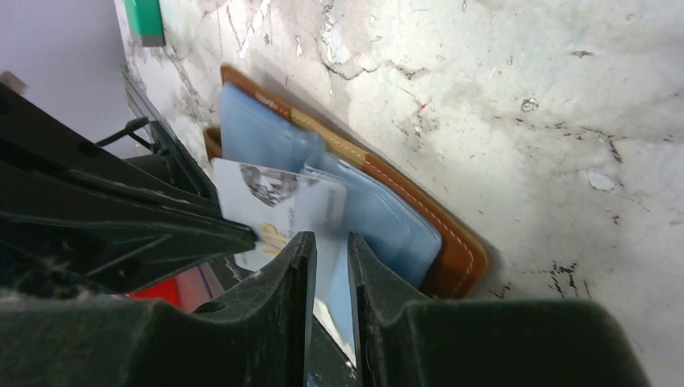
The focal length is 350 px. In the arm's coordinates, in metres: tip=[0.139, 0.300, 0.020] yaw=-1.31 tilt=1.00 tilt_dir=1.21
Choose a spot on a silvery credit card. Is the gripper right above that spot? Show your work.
Silvery credit card: pixel (281, 201)
Where the gripper would land: (334, 238)
Gap right in the picture ≈ -0.016 m
Gap up in the picture ≈ 0.016 m
Picture right, in the arm's axes = (cos(yaw), sin(yaw)) = (cos(-1.31), sin(-1.31)) = (0.258, -0.966)
Picture up, in the arm's axes = (-sin(yaw), cos(yaw)) = (0.966, 0.258)
Move = gap right × picture right + gap up × picture up = -0.016 × (0.258, -0.966) + 0.016 × (0.966, 0.258) = (0.011, 0.020) m
New position = tip + move = (0.139, 0.300) + (0.011, 0.020) = (0.150, 0.320) m
Distance to move = √(0.011² + 0.020²) = 0.023 m
Lined up (within 0.02 m)? 0.023 ≥ 0.02, so no
